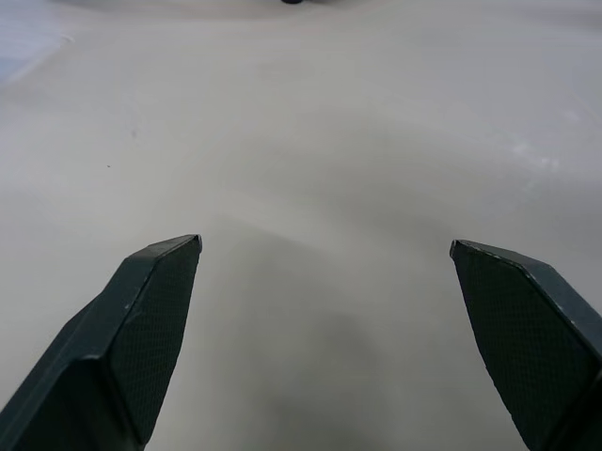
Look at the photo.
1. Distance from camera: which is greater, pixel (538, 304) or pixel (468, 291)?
Pixel (468, 291) is the farther one.
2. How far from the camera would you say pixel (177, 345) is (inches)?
Estimated at 3 inches.
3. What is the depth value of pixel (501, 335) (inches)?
3 inches or so.
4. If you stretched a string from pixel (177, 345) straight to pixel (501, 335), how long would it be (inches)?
About 3 inches, straight-line.
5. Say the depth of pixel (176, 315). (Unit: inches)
The depth is 3 inches.
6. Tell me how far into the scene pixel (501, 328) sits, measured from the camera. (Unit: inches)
Roughly 3 inches from the viewpoint.
